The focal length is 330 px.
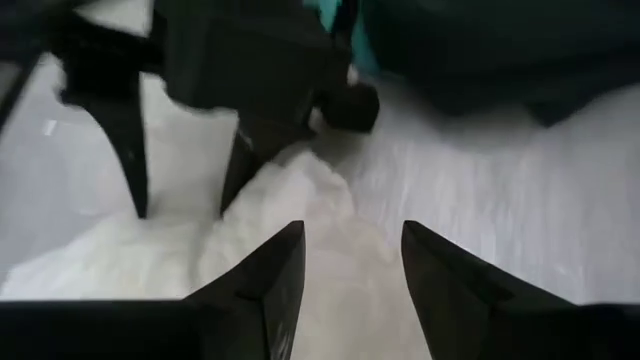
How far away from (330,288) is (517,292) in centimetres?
14.0

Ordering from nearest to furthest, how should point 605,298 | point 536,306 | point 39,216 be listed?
1. point 536,306
2. point 605,298
3. point 39,216

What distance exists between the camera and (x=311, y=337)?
0.183 m

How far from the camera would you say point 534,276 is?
0.178m

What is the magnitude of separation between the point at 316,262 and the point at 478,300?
0.140 meters

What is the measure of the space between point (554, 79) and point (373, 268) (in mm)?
149

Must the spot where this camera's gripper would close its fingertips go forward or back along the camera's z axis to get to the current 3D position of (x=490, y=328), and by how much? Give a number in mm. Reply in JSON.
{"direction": "back", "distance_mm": 50}

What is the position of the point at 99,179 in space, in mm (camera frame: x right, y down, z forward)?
(-171, -1, 244)

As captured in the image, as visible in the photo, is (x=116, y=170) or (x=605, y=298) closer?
(x=605, y=298)

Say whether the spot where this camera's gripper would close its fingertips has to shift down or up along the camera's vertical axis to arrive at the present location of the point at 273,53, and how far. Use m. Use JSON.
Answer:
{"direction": "up", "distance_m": 0.063}

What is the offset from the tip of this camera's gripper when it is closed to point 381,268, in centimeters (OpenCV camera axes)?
(2.4, 3.3, 8.2)

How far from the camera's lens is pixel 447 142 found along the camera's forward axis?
0.212 metres

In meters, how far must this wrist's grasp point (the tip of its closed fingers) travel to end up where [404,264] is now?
0.018

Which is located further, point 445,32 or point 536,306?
point 445,32

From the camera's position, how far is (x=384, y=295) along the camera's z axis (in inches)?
7.34

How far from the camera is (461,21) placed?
0.561ft

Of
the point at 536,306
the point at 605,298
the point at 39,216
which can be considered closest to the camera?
the point at 536,306

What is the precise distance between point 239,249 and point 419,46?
164 millimetres

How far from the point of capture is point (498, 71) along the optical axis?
0.183 m

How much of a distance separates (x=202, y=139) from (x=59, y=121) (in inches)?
5.42

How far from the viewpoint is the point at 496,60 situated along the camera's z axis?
179 mm

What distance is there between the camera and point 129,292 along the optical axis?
0.655 feet

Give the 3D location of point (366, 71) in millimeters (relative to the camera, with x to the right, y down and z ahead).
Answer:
(30, -78, 229)

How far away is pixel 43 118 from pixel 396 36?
11.77 inches

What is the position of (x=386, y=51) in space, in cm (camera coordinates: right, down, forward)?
(4.0, -8.2, 20.3)

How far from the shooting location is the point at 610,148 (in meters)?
0.195
